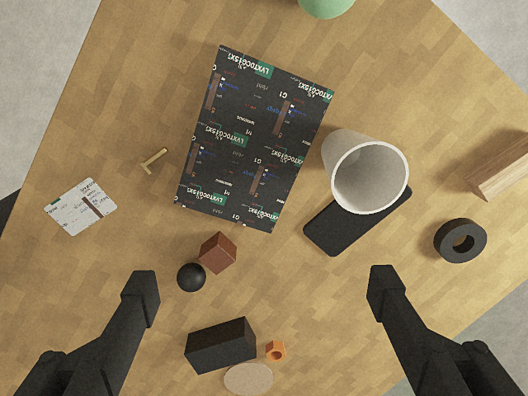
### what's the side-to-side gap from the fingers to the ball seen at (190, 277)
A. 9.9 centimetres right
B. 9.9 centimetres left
B

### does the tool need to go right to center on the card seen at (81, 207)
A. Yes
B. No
B

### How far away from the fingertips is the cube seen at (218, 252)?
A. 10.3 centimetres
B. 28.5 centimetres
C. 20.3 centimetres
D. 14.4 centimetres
B

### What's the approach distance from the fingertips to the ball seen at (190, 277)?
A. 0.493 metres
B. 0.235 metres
B

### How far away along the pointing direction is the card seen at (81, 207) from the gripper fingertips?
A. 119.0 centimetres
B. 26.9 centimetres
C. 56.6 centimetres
B

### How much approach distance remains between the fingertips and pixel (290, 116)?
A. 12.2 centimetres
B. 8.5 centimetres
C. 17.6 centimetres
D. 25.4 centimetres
D

